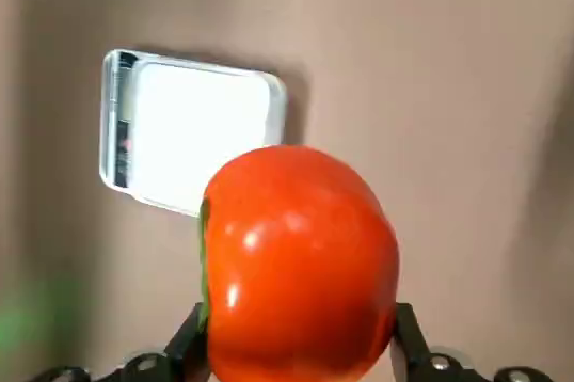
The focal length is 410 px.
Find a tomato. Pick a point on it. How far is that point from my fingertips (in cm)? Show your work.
Where the fingertips would meet: at (306, 316), depth ≈ 15.6 cm
Tomato: at (302, 250), depth ≈ 11.9 cm
Ahead = object depth - fingertip depth = 11.9 - 15.6 = -3.7 cm
Right of the fingertips ≈ 0.1 cm
Down from the fingertips ≈ -3.2 cm
Distance = √(ahead² + right² + down²) = √((-3.7)² + 0.1² + (-3.2)²) = 4.9 cm
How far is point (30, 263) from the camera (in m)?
0.529
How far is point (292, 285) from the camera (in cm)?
11.9
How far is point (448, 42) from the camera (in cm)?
33.1
